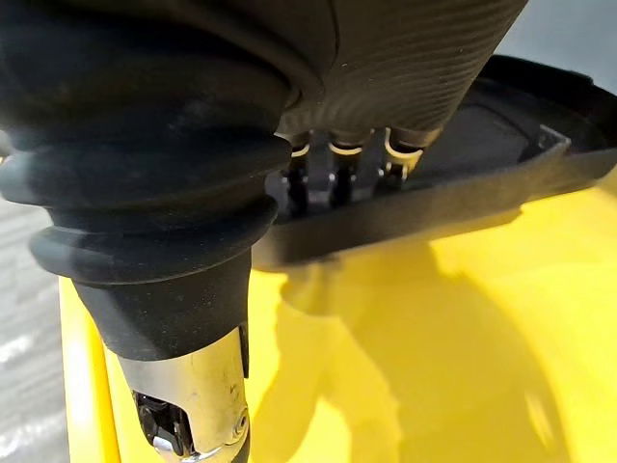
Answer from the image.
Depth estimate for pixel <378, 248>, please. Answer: 17.2 centimetres
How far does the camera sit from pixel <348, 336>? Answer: 13.9 centimetres
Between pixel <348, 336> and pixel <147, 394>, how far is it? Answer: 9.6 centimetres
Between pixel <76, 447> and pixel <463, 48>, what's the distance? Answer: 16.8 centimetres
